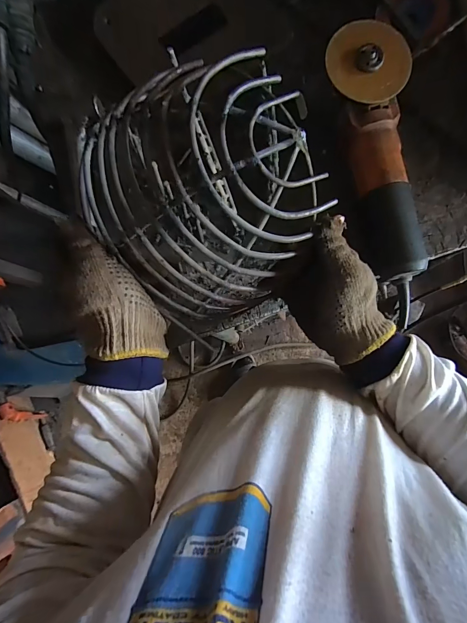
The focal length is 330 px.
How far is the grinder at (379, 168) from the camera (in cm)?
39.2
